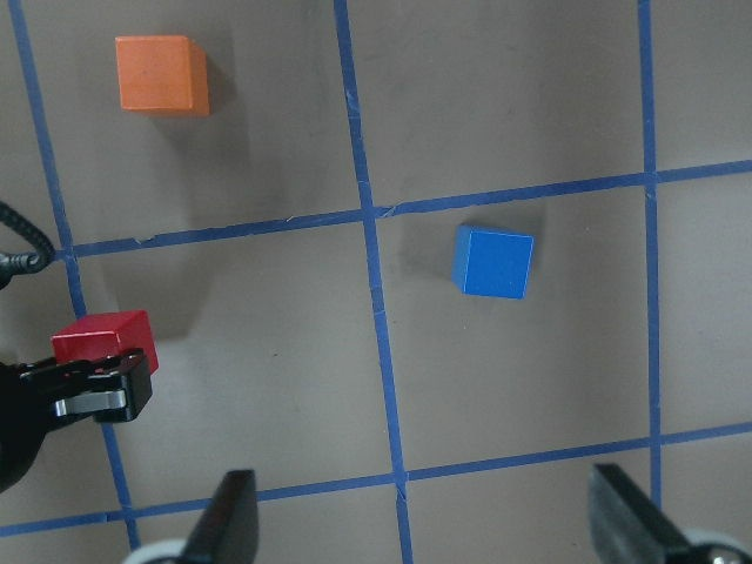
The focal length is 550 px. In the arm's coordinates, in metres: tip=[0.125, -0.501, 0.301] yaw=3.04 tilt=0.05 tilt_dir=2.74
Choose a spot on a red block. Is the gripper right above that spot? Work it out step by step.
Red block: at (100, 335)
Spot straight below the gripper: (377, 305)
Gap right in the image ≈ -0.193 m
Gap up in the image ≈ -0.002 m
Image right, in the arm's axes = (cos(yaw), sin(yaw)) = (cos(3.04), sin(3.04)) = (-0.995, 0.101)
Image up, in the arm's axes = (-sin(yaw), cos(yaw)) = (-0.101, -0.995)
Move = gap right × image right + gap up × image up = -0.193 × (-0.995, 0.101) + (-0.002) × (-0.101, -0.995) = (0.192, -0.018) m
Goal = tip + move = (0.125, -0.501) + (0.192, -0.018) = (0.317, -0.519) m
Length of the move = √(0.192² + (-0.018)²) = 0.193 m
Lined up (within 0.02 m)? 0.193 ≥ 0.02, so no
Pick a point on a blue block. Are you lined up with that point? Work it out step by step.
Blue block: at (491, 257)
Spot straight below the gripper: (377, 305)
Gap right in the image ≈ 0.085 m
Gap up in the image ≈ 0.043 m
Image right, in the arm's axes = (cos(yaw), sin(yaw)) = (cos(3.04), sin(3.04)) = (-0.995, 0.101)
Image up, in the arm's axes = (-sin(yaw), cos(yaw)) = (-0.101, -0.995)
Move = gap right × image right + gap up × image up = 0.085 × (-0.995, 0.101) + 0.043 × (-0.101, -0.995) = (-0.089, -0.034) m
Goal = tip + move = (0.125, -0.501) + (-0.089, -0.034) = (0.036, -0.535) m
Length of the move = √((-0.089)² + (-0.034)²) = 0.095 m
Lined up (within 0.02 m)? 0.095 ≥ 0.02, so no
